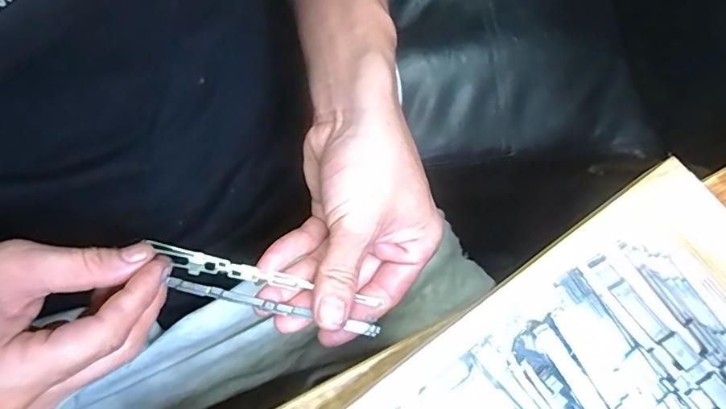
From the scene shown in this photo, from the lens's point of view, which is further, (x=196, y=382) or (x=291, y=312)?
(x=196, y=382)

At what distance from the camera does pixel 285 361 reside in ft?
1.457

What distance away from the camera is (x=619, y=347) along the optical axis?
0.799 feet

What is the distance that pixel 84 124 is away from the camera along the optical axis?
295 mm

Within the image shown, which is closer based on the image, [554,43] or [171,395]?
[171,395]

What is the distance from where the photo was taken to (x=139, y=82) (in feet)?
0.961

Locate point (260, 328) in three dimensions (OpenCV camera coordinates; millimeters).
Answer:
(-87, 105, 420)

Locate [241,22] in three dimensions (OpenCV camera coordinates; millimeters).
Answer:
(-78, -116, 316)

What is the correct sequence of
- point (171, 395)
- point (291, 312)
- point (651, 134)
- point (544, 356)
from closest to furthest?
point (544, 356)
point (291, 312)
point (171, 395)
point (651, 134)

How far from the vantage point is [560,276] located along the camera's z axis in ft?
0.841

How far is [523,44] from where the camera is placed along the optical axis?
727 mm

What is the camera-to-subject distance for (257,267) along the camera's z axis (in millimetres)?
287

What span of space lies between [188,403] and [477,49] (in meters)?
0.586

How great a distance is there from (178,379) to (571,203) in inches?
23.42

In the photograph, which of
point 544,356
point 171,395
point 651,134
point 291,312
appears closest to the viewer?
point 544,356

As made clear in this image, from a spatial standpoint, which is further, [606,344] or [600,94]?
[600,94]

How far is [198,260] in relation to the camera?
0.935 ft

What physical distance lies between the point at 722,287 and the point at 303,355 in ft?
1.064

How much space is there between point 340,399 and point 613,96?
65.1 centimetres

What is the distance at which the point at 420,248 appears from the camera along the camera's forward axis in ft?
0.940

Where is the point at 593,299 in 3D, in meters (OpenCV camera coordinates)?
(0.118, 0.049, 0.254)

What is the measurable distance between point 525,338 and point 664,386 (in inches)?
2.67

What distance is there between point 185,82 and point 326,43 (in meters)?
0.091
